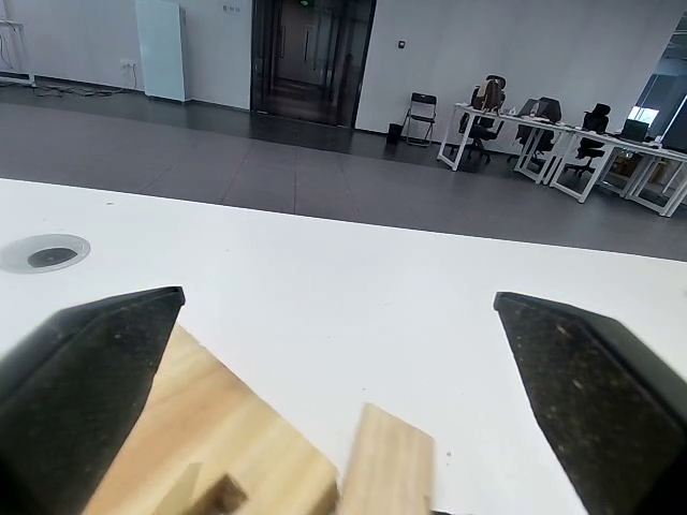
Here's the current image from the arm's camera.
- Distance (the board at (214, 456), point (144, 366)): 7.9 cm
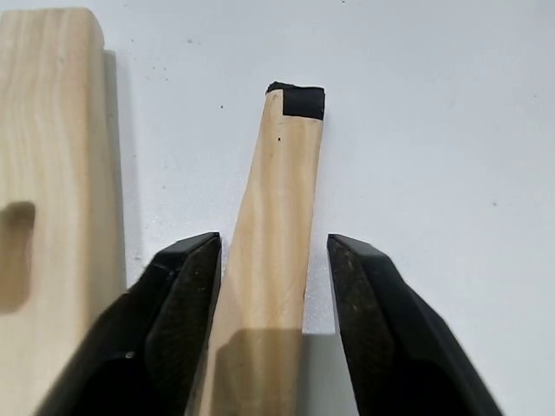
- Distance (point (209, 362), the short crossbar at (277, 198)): 5.7 cm
